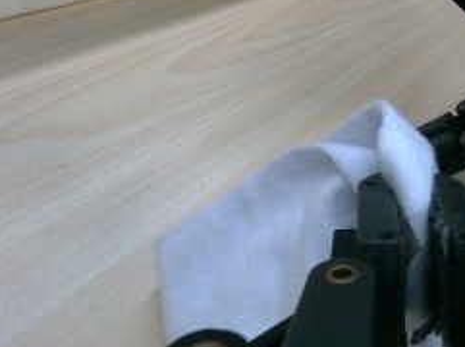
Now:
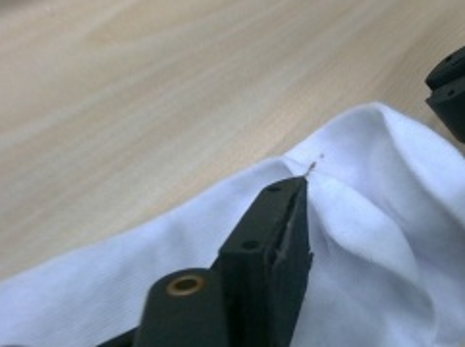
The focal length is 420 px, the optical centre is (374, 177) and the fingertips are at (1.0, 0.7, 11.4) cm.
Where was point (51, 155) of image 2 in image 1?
[147, 147]
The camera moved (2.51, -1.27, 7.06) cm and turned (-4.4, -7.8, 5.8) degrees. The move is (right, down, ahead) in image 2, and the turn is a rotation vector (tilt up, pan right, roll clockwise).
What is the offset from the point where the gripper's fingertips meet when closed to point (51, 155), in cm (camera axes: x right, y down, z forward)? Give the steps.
In image 1: (147, 147)
Lens distortion: small
Without the rotation = (147, 147) rotated by (4.4, 7.8, -5.8) degrees = (212, 136)
Parallax in x = 212 - 51 = 161 px
Pixels from centre = 212 - 374 = -162 px
Depth = (focal length * move right - pixels from centre * move ahead) / parallax = (420 * 2.51 - (-162) * 7.06) / 161 = (1054.2 - (-1143.72)) / 161 = 2197.92 / 161 = 13.7 cm
Right of the camera = (x - centre x) * depth / focal length = (51 - 374) * 13.7 / 420 = -10.5 cm
Down from the camera = (y - centre y) * depth / focal length = (155 - 177) * 13.7 / 420 = -0.7 cm
From the fingertips = (right, down, depth) - fingertips = (-10.5, -0.7, 13.7) - (1.0, 0.7, 11.4) = (-11.5, -1.4, 2.3) cm
Between the fingers? no
